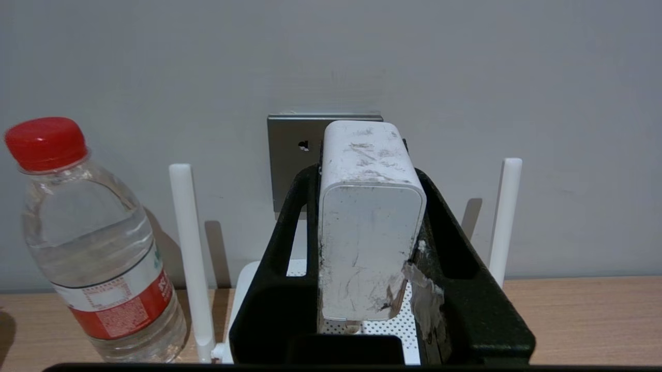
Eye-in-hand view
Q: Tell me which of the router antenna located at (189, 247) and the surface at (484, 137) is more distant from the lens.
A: the surface at (484, 137)
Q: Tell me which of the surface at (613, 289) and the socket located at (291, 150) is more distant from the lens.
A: the surface at (613, 289)
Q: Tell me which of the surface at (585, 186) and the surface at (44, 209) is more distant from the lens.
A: the surface at (585, 186)
